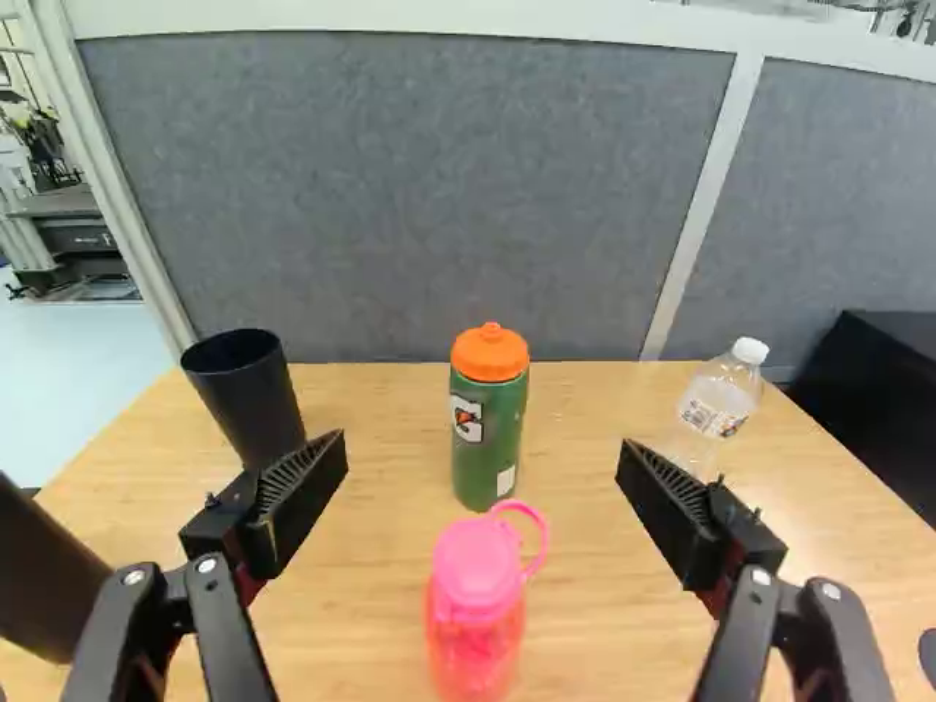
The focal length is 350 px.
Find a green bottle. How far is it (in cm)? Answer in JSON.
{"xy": [489, 379], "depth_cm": 29.1}
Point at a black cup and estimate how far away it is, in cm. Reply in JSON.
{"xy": [239, 373], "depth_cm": 32.7}
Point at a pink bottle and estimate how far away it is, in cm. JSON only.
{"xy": [476, 614], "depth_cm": 17.4}
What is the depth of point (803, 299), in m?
0.640
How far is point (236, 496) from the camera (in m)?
0.118
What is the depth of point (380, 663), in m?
0.281
